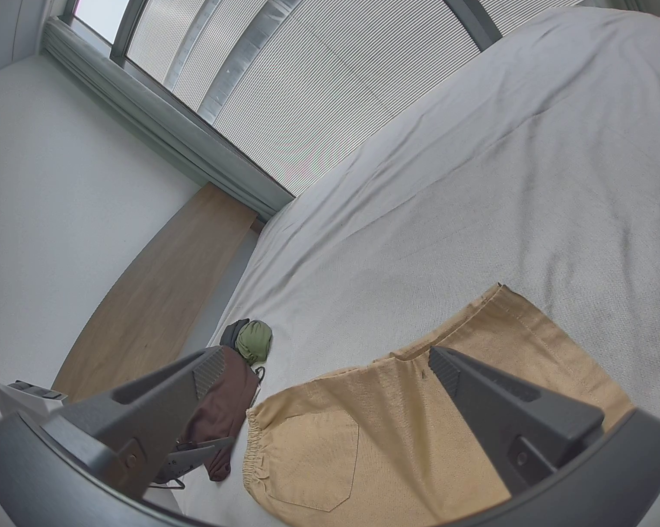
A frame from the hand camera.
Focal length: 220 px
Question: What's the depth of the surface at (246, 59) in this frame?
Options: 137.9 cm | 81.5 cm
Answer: 81.5 cm

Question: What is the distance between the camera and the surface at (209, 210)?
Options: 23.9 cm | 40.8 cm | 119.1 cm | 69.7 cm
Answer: 119.1 cm

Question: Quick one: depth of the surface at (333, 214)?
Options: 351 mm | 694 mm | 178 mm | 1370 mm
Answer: 694 mm

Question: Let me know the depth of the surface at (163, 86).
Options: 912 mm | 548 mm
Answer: 912 mm

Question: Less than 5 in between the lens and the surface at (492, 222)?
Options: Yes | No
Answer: No

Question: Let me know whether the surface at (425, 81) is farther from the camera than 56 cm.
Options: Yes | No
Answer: Yes

